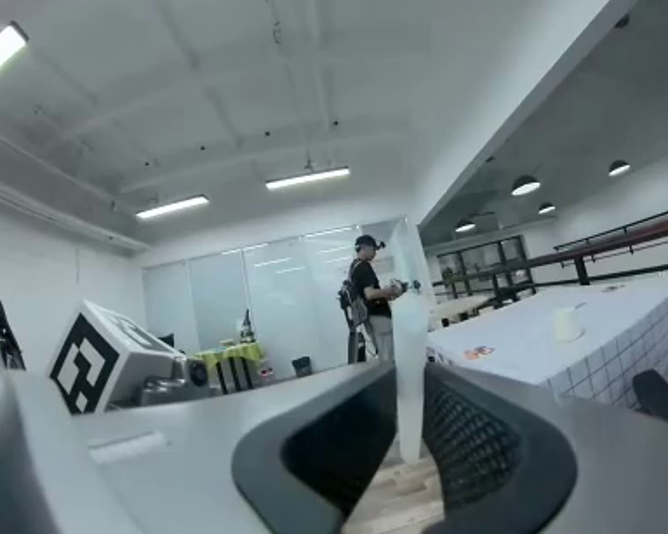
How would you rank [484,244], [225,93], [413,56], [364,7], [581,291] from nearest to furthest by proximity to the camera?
[581,291]
[364,7]
[413,56]
[225,93]
[484,244]

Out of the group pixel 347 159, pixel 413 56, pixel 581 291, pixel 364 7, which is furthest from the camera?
pixel 347 159

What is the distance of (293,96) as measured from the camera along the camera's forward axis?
312.8 cm

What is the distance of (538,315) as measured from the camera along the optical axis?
96.1 centimetres

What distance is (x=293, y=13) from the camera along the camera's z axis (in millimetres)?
1998

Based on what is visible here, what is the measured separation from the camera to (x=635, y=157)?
9.222 ft

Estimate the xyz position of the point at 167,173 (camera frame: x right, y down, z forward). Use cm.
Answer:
(-282.0, -144.6, 410.0)

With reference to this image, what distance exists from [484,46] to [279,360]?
510.9 cm

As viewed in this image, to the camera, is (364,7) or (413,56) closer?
(364,7)

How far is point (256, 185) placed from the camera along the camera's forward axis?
4.897 metres

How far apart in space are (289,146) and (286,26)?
6.277ft

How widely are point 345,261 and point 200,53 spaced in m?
3.634

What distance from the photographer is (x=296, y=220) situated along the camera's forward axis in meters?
4.778

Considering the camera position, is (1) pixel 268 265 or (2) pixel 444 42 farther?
(1) pixel 268 265

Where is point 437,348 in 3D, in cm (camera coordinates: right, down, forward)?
(47.2, 40.1, 116.4)

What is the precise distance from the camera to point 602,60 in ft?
5.766

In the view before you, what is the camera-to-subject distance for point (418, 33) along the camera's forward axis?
7.236 feet

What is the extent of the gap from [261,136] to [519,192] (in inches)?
171.50

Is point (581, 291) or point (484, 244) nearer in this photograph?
point (581, 291)

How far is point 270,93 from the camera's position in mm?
3048

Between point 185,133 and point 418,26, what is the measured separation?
3437mm

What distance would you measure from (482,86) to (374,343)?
2.522 meters

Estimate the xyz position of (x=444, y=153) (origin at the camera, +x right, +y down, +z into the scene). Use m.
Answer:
(1.352, -1.442, 2.923)
